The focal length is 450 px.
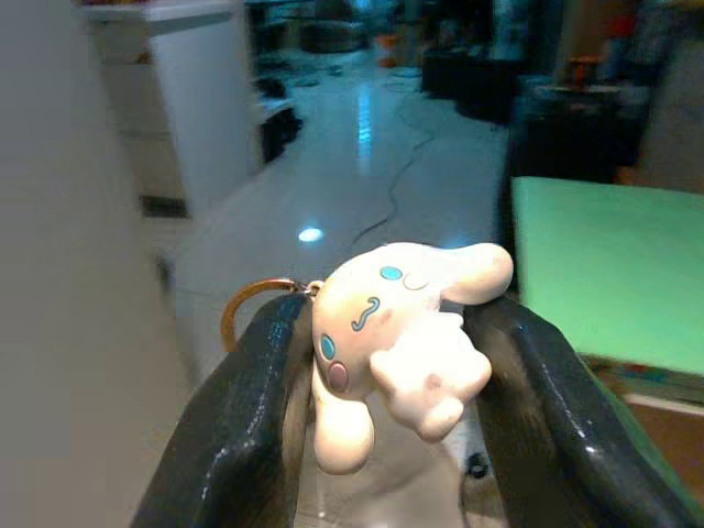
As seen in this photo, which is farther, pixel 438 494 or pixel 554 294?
pixel 438 494

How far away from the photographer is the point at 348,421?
0.086 meters

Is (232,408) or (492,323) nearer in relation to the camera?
(232,408)

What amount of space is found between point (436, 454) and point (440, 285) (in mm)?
929

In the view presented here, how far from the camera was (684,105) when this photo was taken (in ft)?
2.697

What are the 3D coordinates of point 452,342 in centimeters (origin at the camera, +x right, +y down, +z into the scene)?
(1.8, 1.4, 8.2)

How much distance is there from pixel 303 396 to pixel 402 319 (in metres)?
0.024

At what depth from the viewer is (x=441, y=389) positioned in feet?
0.254

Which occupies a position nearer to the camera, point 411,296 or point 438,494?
point 411,296

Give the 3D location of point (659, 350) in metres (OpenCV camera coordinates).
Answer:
(0.289, 0.081, 0.420)

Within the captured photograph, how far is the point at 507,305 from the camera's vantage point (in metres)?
0.088

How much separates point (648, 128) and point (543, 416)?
3.650ft

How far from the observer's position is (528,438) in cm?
6.8

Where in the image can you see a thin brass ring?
(246, 308)

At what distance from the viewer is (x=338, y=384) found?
0.283 feet

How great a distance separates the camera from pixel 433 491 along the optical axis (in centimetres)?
86.3

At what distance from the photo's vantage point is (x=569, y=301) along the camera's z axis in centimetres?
48.5
